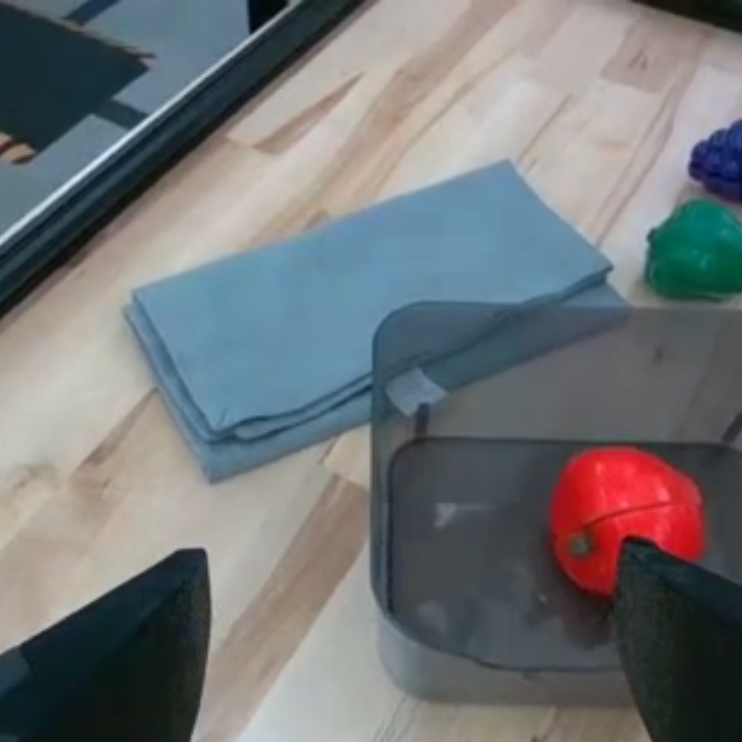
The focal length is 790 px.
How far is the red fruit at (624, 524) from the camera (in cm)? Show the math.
Real size ≈ 5.6 cm
Edge pixels: (552, 524), (704, 524)
Apparent size = 704 - 552 = 152 px
Depth = focal length · real size / apparent size = 790 · 5.6 / 152 = 29.1 cm
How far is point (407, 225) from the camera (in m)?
0.429
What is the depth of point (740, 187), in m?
0.446
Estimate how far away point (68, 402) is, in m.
0.377
